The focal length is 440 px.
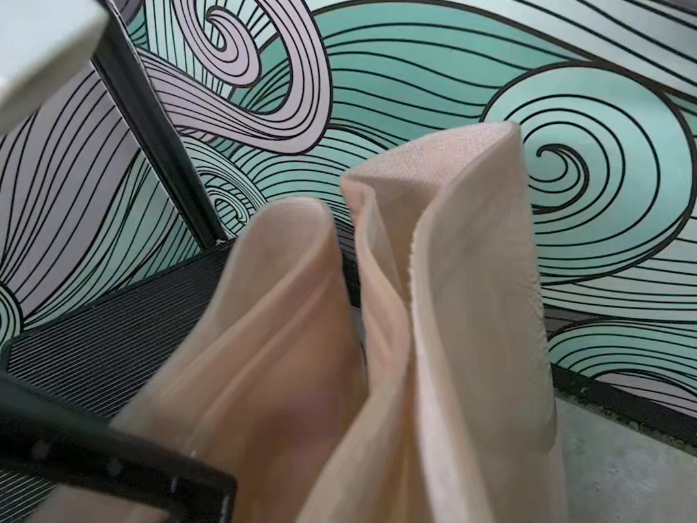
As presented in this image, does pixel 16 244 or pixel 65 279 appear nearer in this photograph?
pixel 16 244

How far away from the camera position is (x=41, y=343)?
0.443 meters

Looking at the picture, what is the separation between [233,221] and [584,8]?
0.467 m

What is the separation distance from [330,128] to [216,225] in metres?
0.295

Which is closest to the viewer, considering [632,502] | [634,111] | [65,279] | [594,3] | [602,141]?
[594,3]

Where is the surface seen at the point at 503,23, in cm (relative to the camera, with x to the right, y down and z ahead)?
(9.3, -13.3, 24.8)

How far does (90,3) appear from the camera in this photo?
9.2 centimetres

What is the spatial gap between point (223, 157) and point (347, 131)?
0.637ft

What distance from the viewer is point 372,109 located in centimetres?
34.6

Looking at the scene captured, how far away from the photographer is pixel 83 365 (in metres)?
0.416

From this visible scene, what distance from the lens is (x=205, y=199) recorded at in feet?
1.948

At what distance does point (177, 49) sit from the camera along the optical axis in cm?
43.7

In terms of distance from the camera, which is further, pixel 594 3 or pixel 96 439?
pixel 594 3

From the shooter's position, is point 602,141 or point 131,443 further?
point 602,141

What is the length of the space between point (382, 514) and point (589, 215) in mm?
280

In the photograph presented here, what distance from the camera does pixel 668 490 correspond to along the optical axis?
1.016ft

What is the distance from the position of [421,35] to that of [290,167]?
20.5 cm

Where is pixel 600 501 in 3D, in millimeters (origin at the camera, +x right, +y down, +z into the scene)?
(186, 164, 313)

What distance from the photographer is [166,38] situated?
0.435 m

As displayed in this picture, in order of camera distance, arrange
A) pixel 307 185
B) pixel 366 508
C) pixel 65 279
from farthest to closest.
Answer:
pixel 65 279 → pixel 307 185 → pixel 366 508

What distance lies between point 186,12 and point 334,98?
159mm

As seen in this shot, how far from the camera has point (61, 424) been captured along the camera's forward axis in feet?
0.286

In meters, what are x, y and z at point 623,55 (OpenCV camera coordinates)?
(0.151, -0.106, 0.222)
